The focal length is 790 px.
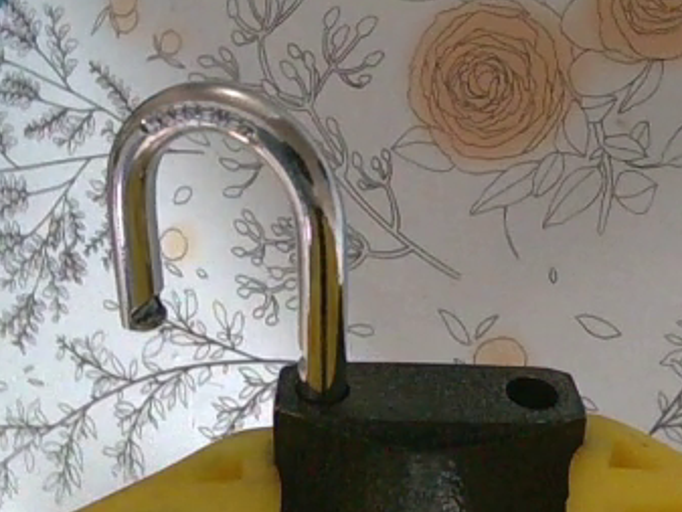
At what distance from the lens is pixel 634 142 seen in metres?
0.167

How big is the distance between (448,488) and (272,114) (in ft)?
0.135

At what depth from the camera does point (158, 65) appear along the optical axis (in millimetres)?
217

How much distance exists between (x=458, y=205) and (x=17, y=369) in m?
0.147

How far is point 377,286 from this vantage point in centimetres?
19.7

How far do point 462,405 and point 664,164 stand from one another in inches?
4.15

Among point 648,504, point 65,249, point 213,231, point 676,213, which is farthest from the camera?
point 65,249

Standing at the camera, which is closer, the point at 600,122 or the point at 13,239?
the point at 600,122

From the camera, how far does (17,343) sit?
0.249 meters

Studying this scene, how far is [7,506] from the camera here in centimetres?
25.7

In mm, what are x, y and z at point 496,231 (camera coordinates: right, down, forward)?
(36, -6, 182)

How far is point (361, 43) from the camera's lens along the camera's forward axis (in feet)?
0.627

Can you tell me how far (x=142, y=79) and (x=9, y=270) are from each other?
0.244 feet

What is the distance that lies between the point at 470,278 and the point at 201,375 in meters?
0.081

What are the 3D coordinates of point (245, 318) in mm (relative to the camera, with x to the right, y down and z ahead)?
(-25, 16, 214)

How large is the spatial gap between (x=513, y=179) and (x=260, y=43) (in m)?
0.075

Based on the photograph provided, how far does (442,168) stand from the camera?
0.186m

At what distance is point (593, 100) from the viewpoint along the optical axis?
6.66 inches

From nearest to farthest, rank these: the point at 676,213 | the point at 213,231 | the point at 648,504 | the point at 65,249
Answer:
the point at 648,504, the point at 676,213, the point at 213,231, the point at 65,249

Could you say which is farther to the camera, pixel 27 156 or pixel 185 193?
pixel 27 156

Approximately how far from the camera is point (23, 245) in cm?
24.4

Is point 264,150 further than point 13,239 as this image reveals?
No

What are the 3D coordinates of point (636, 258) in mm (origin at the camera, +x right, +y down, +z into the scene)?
(65, 0, 169)
